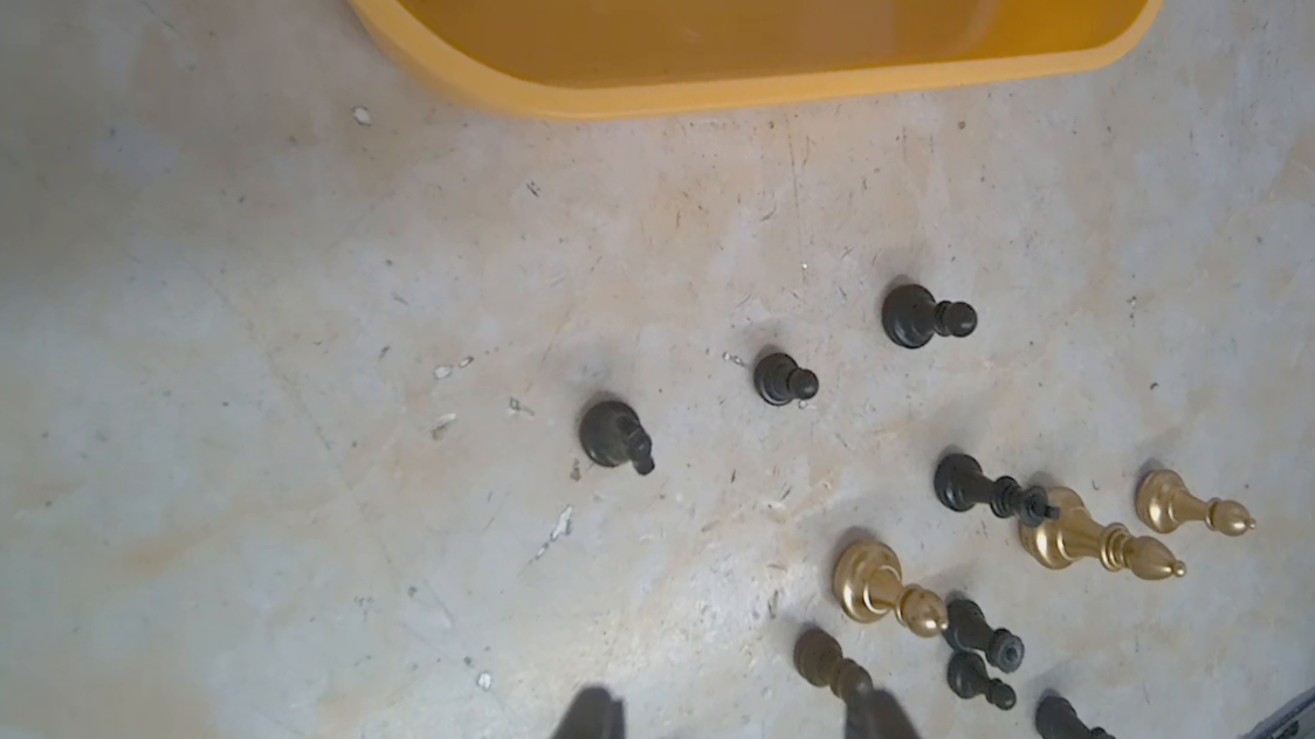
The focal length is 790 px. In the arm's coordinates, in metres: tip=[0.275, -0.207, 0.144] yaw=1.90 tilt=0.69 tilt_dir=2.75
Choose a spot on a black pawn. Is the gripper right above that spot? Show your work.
Black pawn: pixel (1064, 729)
Where the gripper would land: (474, 480)
Gap right in the image ≈ 0.216 m
Gap up in the image ≈ -0.110 m
Image right, in the arm's axes = (cos(yaw), sin(yaw)) = (cos(1.90), sin(1.90)) = (-0.323, 0.946)
Image up, in the arm's axes = (-sin(yaw), cos(yaw)) = (-0.946, -0.323)
Move = gap right × image right + gap up × image up = 0.216 × (-0.323, 0.946) + (-0.110) × (-0.946, -0.323) = (0.034, 0.240) m
Goal = tip + move = (0.275, -0.207) + (0.034, 0.240) = (0.309, 0.033) m
Length of the move = √(0.034² + 0.240²) = 0.242 m
Lined up (within 0.02 m)? 0.242 ≥ 0.02, so no
